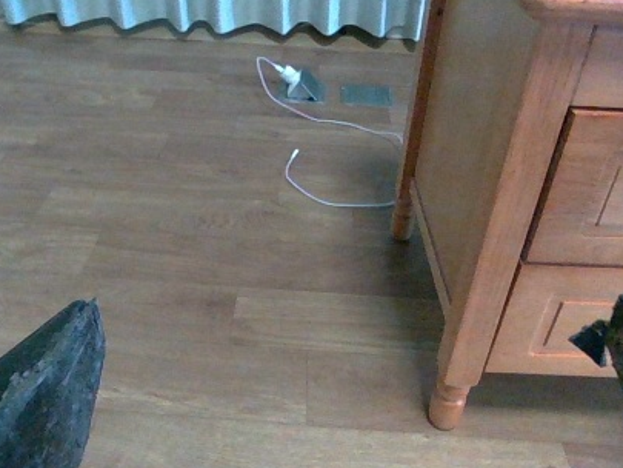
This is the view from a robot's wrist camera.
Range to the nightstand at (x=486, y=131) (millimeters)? 549 millimeters.
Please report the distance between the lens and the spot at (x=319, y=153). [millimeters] 1232 millimeters.
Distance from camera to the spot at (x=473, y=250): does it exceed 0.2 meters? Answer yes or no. Yes.
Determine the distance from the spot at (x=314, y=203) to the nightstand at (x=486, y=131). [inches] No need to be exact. 22 inches.
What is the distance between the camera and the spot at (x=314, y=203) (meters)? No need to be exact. 1.09 meters.
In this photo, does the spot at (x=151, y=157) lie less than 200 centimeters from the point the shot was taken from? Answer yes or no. Yes.
